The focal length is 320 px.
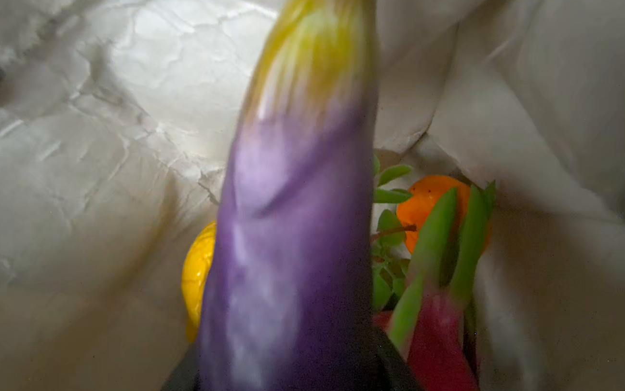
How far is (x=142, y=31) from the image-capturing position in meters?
0.101

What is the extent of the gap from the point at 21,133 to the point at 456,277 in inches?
8.34

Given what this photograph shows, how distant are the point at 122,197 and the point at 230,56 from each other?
95 millimetres

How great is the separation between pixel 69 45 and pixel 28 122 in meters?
0.037

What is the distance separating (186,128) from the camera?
15.8cm

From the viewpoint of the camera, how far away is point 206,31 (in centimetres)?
10.6

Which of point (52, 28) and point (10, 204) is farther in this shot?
point (10, 204)

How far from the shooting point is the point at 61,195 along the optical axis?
5.31 inches

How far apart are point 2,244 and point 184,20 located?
0.113m

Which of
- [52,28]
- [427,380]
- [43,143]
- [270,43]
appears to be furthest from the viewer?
[427,380]

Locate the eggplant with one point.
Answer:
[285, 280]

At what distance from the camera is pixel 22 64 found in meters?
0.085

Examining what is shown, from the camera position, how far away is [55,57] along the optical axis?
90 mm

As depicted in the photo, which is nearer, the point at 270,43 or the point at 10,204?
the point at 270,43

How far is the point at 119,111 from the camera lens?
0.129 m

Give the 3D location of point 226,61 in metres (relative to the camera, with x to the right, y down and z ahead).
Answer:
(-0.033, -0.048, 0.118)

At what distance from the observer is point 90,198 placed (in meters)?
0.147

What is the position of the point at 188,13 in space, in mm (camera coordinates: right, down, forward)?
(-41, -56, 99)
